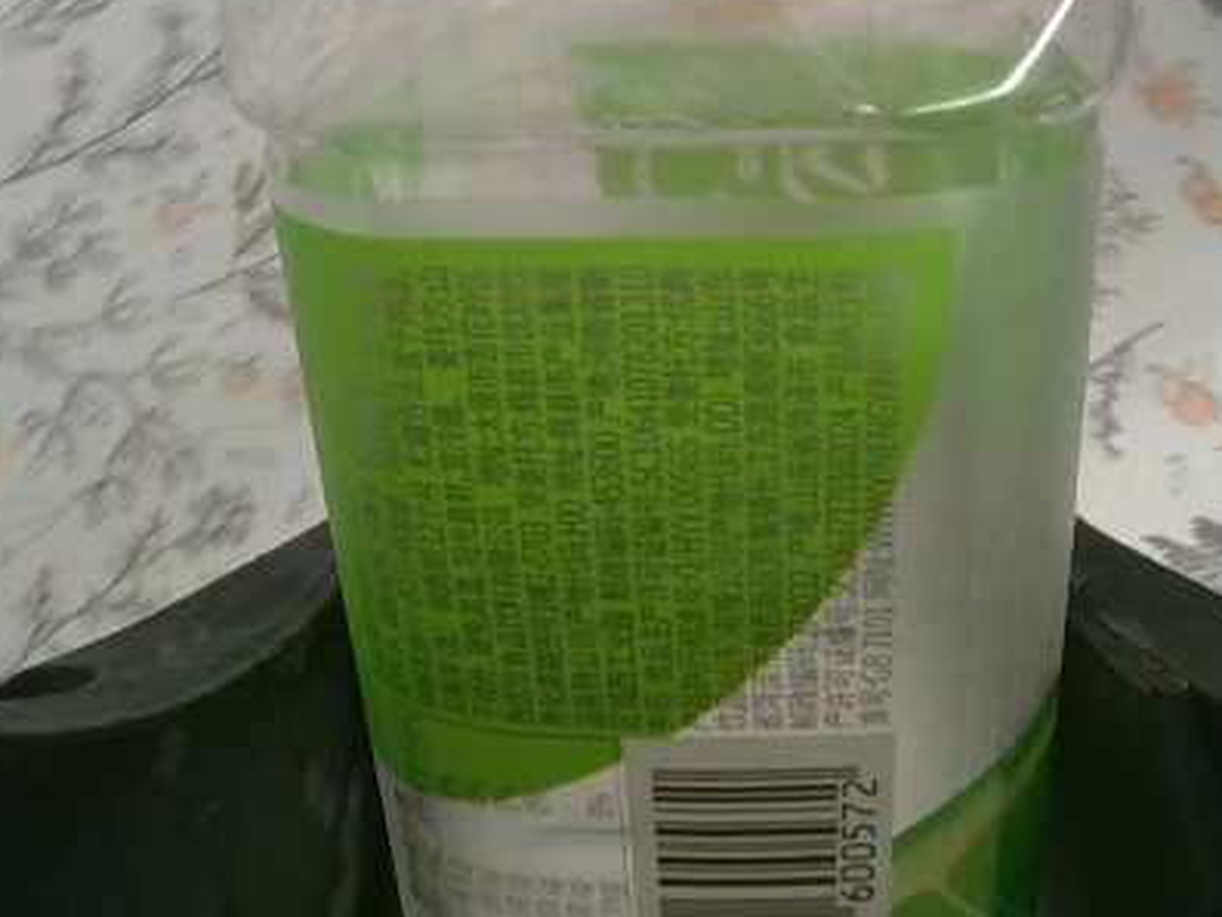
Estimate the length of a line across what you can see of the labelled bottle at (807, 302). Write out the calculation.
Real size ≈ 4.7 cm
Opposite edges: (294, 302), (1087, 302)
Size in the image = 1087 − 294 = 793 px
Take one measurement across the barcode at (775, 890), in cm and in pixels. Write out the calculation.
Real size ≈ 1.6 cm
Opposite edges: (640, 890), (884, 890)
Size in the image = 884 − 640 = 244 px
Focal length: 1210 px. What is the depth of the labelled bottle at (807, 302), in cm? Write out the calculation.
Distance = focal length × real size / size in the image = 1210 × 4.7 / 793 = 7.2 cm
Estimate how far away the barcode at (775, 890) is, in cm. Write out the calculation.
Distance = focal length × real size / size in the image = 1210 × 1.6 / 244 = 7.9 cm
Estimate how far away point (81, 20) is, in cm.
36.8
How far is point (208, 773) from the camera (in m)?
0.067
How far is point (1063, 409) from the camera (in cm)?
7.4
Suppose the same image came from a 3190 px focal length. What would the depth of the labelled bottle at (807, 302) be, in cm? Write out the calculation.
Distance = focal length × real size / size in the image = 3190 × 4.7 / 793 = 18.9 cm
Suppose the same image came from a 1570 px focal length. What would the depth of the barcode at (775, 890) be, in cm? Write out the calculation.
Distance = focal length × real size / size in the image = 1570 × 1.6 / 244 = 10.3 cm
